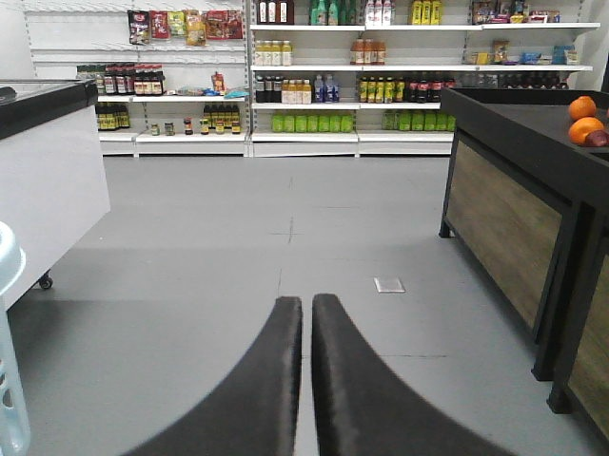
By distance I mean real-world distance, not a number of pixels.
How long would a straight line from the spot at pixel 270,233 to the spot at pixel 556,105 be? Tell me briefly. -> Roughly 150 cm in a straight line.
Give me the direct distance from the spot at pixel 220,95 to the spot at pixel 443,52. Tell me briefly. -> Around 193 cm, point to point.
Work out how far the spot at pixel 450,328 is from the camera's viewpoint. Tell me briefly. -> It's 173 cm away.
Please compute the straight-line distance between the spot at pixel 507,24 and the spot at pixel 450,328. Tell me briefly. -> Roughly 289 cm.
